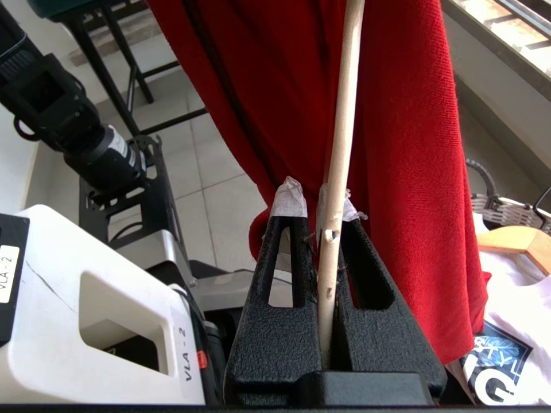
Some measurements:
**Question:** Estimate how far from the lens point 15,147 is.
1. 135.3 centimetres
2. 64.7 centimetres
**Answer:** 1

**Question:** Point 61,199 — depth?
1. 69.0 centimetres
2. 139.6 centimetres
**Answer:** 2

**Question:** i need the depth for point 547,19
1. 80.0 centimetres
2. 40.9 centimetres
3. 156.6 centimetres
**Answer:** 1

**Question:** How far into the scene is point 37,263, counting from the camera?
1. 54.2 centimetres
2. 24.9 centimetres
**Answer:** 2

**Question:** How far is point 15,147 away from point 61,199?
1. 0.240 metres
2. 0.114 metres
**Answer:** 1

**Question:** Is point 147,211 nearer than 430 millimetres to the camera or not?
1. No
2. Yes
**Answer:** 1

